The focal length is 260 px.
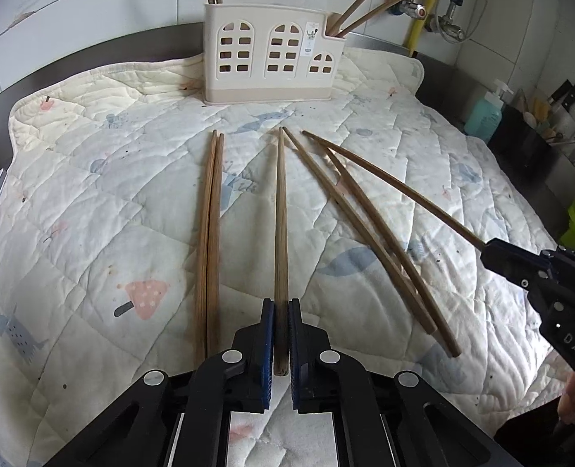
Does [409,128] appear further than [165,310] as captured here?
Yes

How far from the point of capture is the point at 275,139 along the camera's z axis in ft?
0.83

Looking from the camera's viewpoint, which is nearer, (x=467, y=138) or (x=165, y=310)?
(x=165, y=310)

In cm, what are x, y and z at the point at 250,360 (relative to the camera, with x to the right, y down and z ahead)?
(-1.3, 4.3, 7.8)

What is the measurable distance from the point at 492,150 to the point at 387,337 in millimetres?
563

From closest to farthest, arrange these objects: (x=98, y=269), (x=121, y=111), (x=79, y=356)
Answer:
(x=79, y=356), (x=98, y=269), (x=121, y=111)

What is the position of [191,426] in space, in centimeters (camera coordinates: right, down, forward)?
(-2.4, 4.7, 4.6)

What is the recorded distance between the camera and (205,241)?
0.16m

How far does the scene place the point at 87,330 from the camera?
109 mm

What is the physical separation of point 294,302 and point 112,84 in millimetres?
374

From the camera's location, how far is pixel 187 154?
220 millimetres

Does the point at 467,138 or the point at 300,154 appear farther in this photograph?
the point at 467,138

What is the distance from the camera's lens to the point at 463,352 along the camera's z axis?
132mm

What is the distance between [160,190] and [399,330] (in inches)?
7.97

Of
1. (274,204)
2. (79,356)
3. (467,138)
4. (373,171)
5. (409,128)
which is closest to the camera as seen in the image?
(79,356)

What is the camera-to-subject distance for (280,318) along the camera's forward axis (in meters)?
0.12

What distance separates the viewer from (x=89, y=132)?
23.7 centimetres

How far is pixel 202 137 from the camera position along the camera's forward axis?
24.1 cm

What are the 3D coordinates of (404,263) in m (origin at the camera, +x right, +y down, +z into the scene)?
(0.085, 0.021, 0.170)

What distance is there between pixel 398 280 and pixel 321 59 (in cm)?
30.4

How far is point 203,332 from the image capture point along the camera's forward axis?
0.12 meters

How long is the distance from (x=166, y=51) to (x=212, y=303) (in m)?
0.35

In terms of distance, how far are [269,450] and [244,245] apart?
4.93 inches
